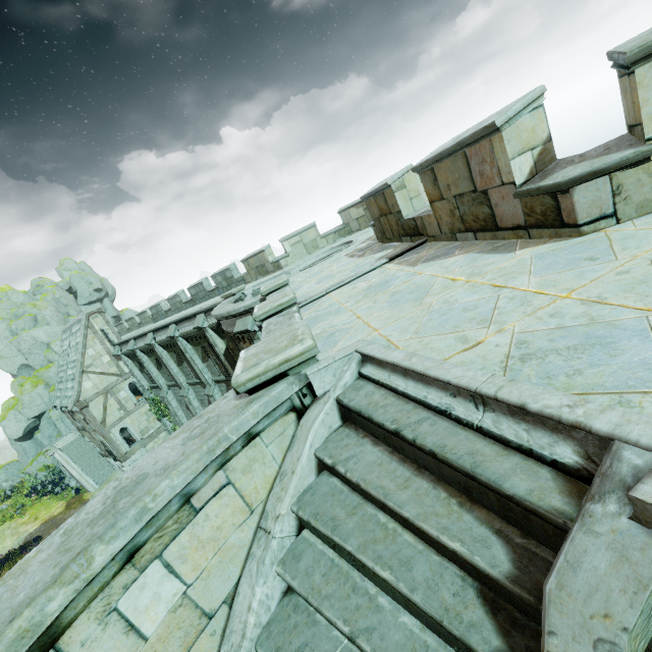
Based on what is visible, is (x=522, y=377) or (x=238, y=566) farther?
(x=238, y=566)

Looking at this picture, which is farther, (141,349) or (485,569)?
(141,349)

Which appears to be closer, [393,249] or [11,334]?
[393,249]

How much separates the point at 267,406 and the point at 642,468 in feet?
8.55

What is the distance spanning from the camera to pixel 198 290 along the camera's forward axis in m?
23.8

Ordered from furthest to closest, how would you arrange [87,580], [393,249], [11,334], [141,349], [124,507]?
[11,334], [141,349], [393,249], [124,507], [87,580]

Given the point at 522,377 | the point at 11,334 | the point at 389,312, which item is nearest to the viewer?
the point at 522,377

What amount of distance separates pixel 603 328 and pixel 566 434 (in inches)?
37.3

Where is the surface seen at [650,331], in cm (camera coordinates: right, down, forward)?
(182, 3, 183)

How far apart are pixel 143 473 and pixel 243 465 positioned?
2.80 ft

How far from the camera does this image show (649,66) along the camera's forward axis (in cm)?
278

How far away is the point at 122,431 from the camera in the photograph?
110 ft

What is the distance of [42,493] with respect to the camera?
31.5m

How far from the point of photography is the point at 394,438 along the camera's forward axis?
2.44m

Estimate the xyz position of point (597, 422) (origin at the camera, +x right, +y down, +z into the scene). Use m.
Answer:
(1.15, 0.41, 1.38)

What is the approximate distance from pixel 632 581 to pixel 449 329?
1996mm

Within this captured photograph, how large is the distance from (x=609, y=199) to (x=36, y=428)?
164ft

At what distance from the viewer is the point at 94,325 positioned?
89.4 ft

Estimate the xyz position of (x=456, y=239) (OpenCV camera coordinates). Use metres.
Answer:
(2.31, -1.52, 5.74)

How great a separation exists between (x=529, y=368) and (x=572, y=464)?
680 mm

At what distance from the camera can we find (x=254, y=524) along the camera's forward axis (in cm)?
314

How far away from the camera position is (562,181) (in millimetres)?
3279

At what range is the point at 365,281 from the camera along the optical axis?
20.3 feet
